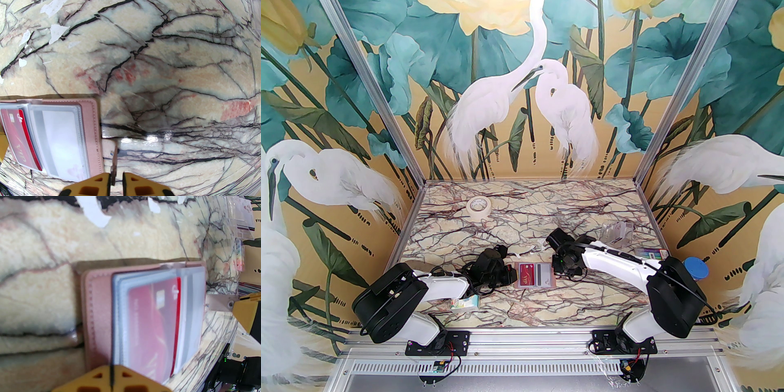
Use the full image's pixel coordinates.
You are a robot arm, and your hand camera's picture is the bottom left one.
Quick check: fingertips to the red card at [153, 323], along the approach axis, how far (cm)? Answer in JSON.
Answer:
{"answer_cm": 2.1}
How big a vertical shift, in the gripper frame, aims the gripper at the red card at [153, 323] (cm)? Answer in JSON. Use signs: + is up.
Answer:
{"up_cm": 1.3}
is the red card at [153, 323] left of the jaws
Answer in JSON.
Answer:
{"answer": false}
